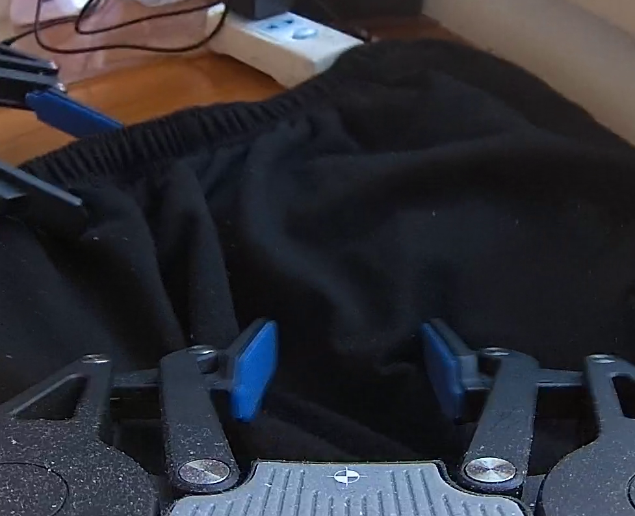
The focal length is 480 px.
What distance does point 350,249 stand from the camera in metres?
0.18

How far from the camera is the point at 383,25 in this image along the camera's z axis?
398 millimetres

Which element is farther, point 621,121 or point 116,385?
point 621,121

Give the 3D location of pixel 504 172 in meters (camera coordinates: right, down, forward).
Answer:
(0.080, -0.036, 0.197)

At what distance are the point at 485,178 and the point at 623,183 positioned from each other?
0.07m

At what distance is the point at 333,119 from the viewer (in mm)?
236

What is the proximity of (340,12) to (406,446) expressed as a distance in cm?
36.7

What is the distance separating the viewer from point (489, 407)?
0.08 metres

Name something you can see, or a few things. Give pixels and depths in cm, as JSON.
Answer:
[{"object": "waistband", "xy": [209, 125], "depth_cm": 22.6}, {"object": "garment", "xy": [404, 183], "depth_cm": 19.4}]

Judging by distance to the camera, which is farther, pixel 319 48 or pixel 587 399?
pixel 319 48

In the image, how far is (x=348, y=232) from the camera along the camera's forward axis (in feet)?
0.60

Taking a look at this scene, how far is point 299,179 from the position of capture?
202mm

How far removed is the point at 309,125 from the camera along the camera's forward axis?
23.3 cm

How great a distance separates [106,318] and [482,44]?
1.188ft

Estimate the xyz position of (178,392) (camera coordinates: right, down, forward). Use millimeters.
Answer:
(-24, 24, 80)

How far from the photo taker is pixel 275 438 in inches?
4.89

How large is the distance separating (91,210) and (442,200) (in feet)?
0.48

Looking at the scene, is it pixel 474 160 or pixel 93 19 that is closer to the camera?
pixel 474 160
